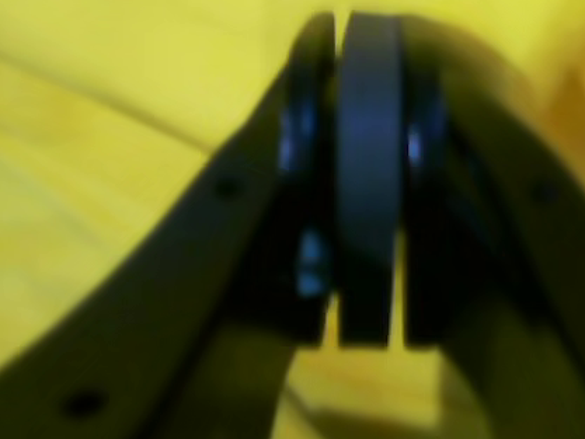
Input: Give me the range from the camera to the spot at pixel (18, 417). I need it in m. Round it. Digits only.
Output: 0.06
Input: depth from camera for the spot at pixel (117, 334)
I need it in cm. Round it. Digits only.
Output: 7
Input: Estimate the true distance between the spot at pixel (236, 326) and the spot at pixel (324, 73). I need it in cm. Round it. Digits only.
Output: 4
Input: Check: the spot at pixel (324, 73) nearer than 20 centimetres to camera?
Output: yep
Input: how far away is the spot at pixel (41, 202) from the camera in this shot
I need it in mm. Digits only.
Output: 206
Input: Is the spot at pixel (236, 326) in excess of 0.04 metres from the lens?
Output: yep
